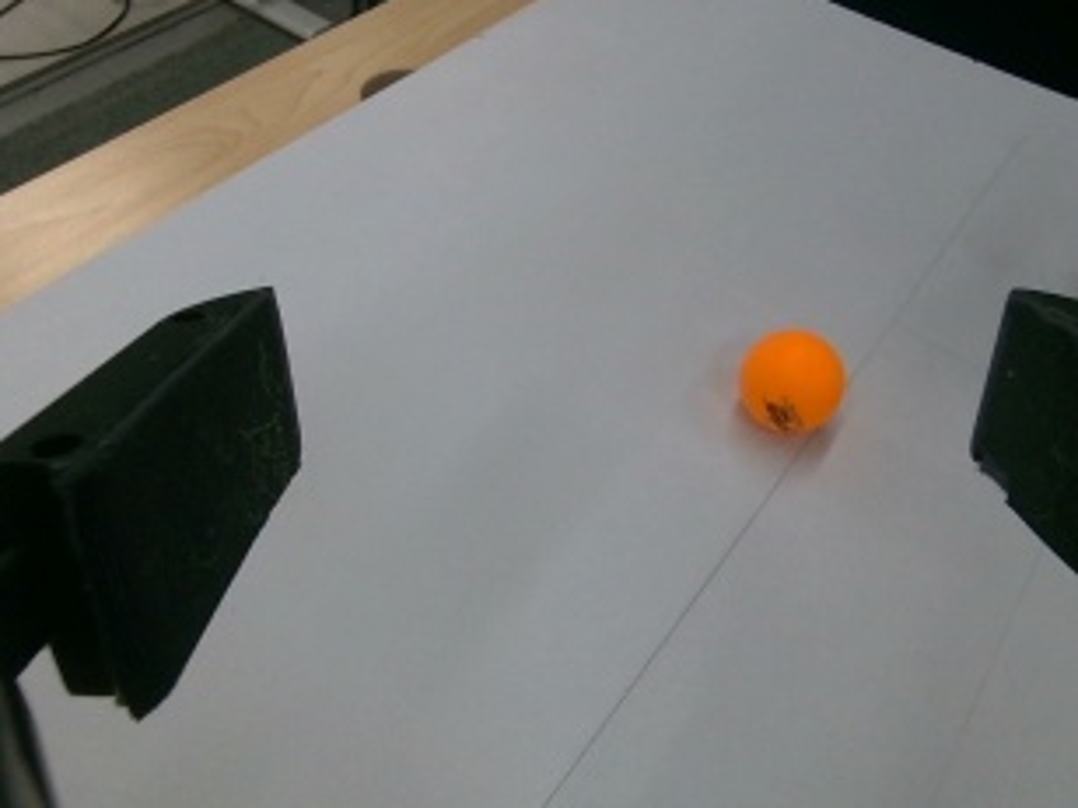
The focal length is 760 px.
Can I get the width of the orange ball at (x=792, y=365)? Approximately 3.8 cm.
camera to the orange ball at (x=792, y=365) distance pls Approximately 28.1 cm.
